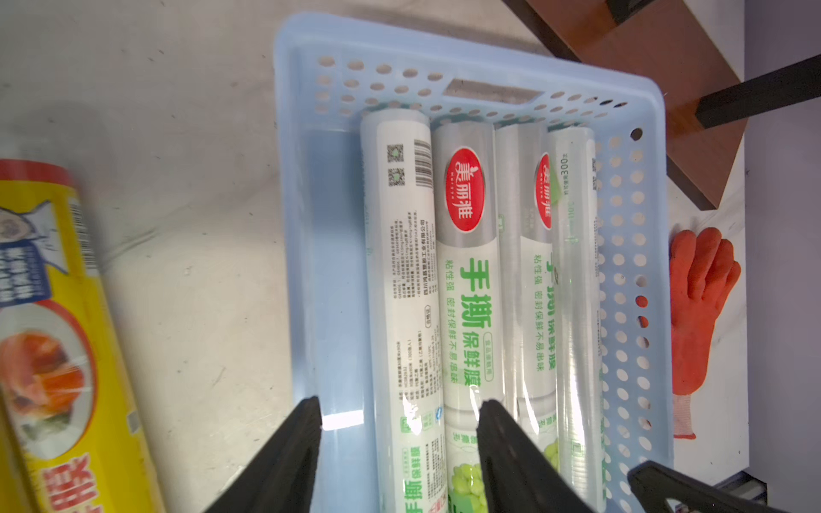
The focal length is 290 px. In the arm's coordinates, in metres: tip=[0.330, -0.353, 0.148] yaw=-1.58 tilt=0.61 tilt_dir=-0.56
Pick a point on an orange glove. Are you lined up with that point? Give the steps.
Orange glove: pixel (705, 273)
Going straight down, the gripper lands at: (347, 334)
Error right in the picture ≈ 0.412 m
Error up in the picture ≈ 0.036 m
Picture right, in the arm's axes = (cos(yaw), sin(yaw)) = (cos(-1.58), sin(-1.58)) = (-0.009, -1.000)
Picture up, in the arm's axes = (-sin(yaw), cos(yaw)) = (1.000, -0.009)
Move = error right × picture right + error up × picture up = 0.412 × (-0.009, -1.000) + 0.036 × (1.000, -0.009) = (0.032, -0.412) m
New position = tip + move = (0.330, -0.353) + (0.032, -0.412) = (0.362, -0.765) m
Length of the move = √(0.032² + (-0.412)²) = 0.413 m
Lined up (within 0.02 m)? 0.413 ≥ 0.02, so no
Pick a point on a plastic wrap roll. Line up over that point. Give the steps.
Plastic wrap roll: pixel (400, 219)
Going straight down, the gripper lands at: (347, 334)
Error right in the picture ≈ 0.026 m
Error up in the picture ≈ 0.073 m
Picture right, in the arm's axes = (cos(yaw), sin(yaw)) = (cos(-1.58), sin(-1.58)) = (-0.009, -1.000)
Picture up, in the arm's axes = (-sin(yaw), cos(yaw)) = (1.000, -0.009)
Move = error right × picture right + error up × picture up = 0.026 × (-0.009, -1.000) + 0.073 × (1.000, -0.009) = (0.073, -0.027) m
New position = tip + move = (0.330, -0.353) + (0.073, -0.027) = (0.403, -0.380) m
Length of the move = √(0.073² + (-0.027)²) = 0.078 m
Lined up already (within 0.02 m)? 0.078 ≥ 0.02, so no
